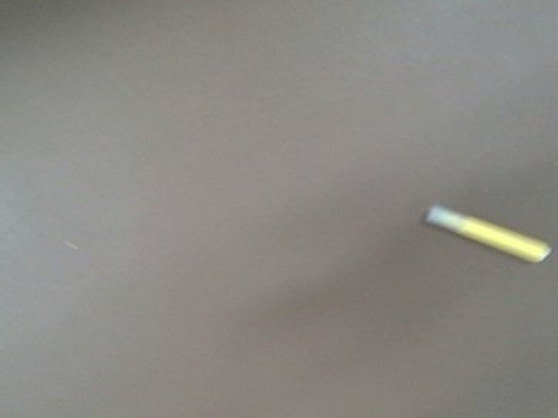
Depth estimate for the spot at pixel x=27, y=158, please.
19.5 in
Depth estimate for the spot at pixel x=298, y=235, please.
21.0 in
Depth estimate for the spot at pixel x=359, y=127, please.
21.3 in
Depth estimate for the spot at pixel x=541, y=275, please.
22.5 in
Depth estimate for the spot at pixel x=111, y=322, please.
20.1 in
